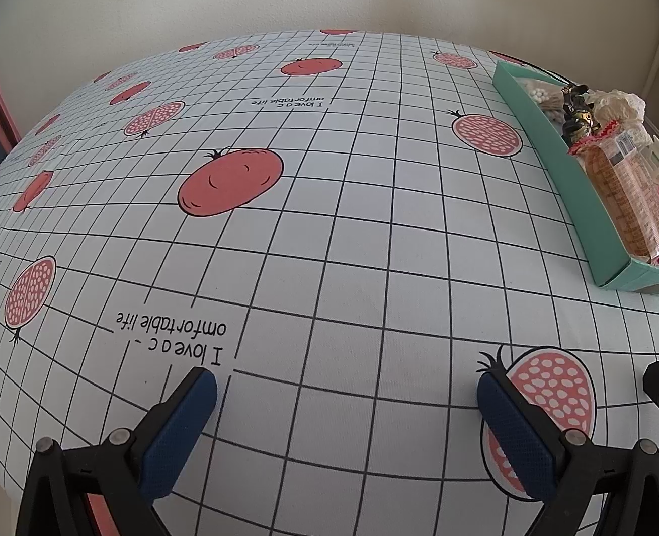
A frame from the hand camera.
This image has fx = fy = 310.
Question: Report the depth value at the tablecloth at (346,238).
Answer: 15.2 centimetres

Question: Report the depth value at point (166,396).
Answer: 11.0 centimetres

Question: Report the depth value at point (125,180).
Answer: 20.0 centimetres

